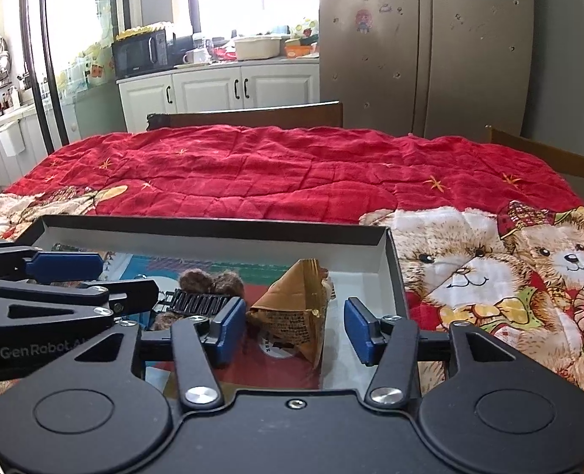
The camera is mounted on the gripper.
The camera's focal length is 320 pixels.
As the crow flies, pixel [140, 28] to the shallow black tray at pixel [221, 231] is 2040 mm.
The camera depth at the red quilted cover at pixel [280, 172] is 364 mm.
In camera coordinates, the shallow black tray at pixel [221, 231] has a depth of 225 mm.
Seen from the camera, pixel [470, 262] lies at a depth of 228 mm.
The depth of pixel [442, 112] minus the depth of pixel [269, 304] comes out to 958 mm.
Comparing pixel [82, 450] with the golden-brown pyramid snack packet at pixel [297, 307], the nearer to the camera is pixel [82, 450].
